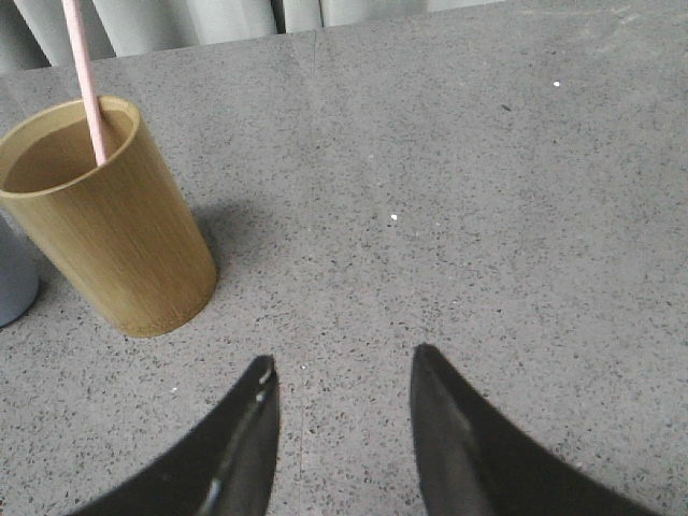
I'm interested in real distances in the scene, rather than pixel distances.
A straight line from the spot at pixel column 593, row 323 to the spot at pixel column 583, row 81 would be 24.8cm long.
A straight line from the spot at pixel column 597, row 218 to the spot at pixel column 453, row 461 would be 32.2cm long.
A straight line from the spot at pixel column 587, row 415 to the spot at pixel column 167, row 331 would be 24.9cm long.
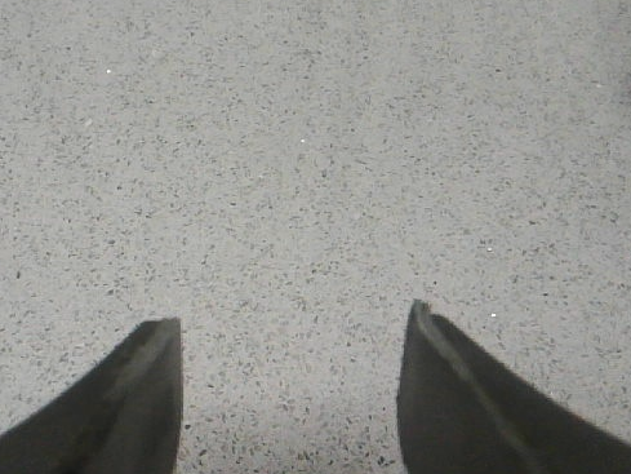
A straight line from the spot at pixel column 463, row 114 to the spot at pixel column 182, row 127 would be 17.2cm long.
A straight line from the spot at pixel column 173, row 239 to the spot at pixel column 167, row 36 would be 16.0cm long.
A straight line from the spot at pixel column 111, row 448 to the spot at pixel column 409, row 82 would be 35.6cm long.
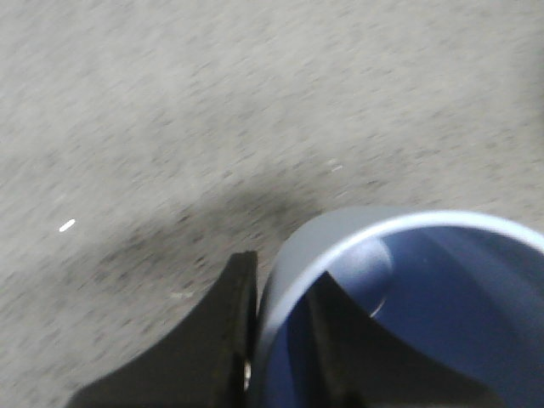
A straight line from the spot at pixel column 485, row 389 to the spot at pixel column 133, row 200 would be 19.1cm long.
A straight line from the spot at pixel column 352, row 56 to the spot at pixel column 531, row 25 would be 12.9cm long.
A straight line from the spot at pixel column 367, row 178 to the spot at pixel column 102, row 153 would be 14.7cm long.
